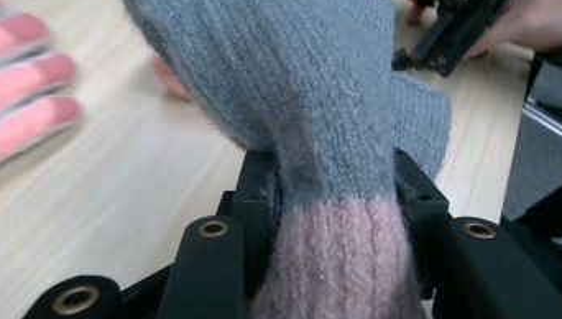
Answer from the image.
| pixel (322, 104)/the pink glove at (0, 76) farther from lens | The pink glove at (0, 76). |
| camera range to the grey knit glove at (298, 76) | 0.086m. |
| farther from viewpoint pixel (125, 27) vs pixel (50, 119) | Pixel (125, 27). |
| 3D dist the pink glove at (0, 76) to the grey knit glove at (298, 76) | 0.226m. |
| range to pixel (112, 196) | 0.236m. |
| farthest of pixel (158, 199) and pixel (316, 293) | Pixel (158, 199). |
